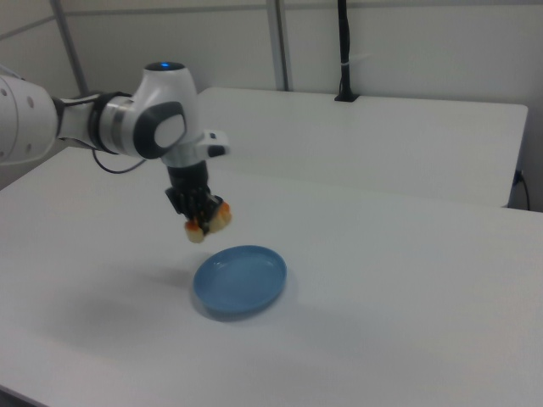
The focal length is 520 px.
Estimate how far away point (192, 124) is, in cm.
90.9
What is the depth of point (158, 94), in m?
0.83
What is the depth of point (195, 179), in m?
0.96
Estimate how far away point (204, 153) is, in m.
0.94
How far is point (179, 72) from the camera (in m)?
0.86
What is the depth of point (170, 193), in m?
1.04
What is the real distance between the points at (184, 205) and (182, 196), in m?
0.03
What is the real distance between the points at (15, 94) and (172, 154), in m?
0.34
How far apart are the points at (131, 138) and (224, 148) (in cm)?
19.4
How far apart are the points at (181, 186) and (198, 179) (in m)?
0.03
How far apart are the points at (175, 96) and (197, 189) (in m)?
0.20
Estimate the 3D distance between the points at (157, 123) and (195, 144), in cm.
12.2
